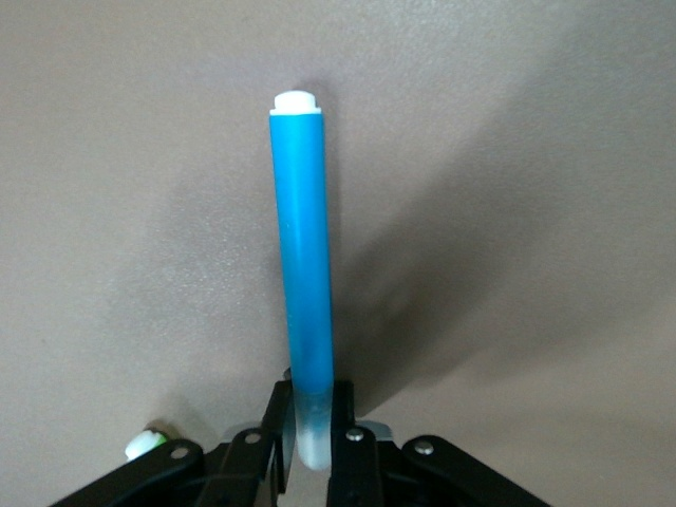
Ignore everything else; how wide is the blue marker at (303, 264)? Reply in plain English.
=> Something like 0.6 in.
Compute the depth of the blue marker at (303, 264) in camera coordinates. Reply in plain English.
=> Approximately 4.8 in.
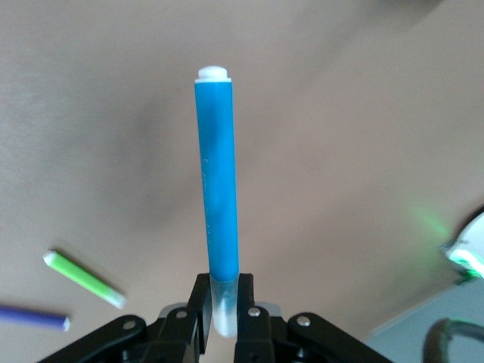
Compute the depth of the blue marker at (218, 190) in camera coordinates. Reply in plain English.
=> Approximately 5.0 in.
